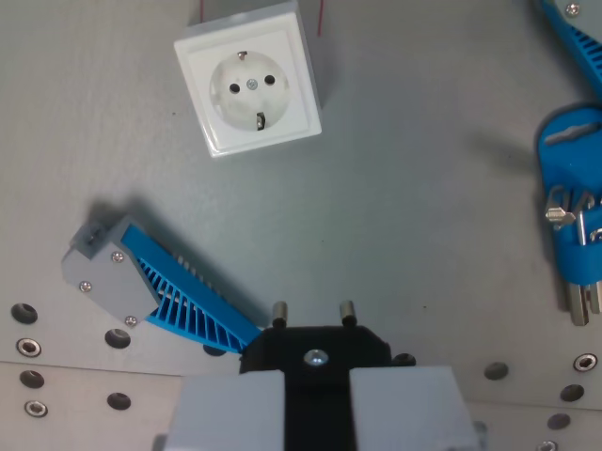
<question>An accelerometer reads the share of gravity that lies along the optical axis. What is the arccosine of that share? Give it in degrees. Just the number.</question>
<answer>27</answer>
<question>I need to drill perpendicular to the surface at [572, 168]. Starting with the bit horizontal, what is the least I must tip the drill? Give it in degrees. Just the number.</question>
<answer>66</answer>
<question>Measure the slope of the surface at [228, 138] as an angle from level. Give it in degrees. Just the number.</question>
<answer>1</answer>
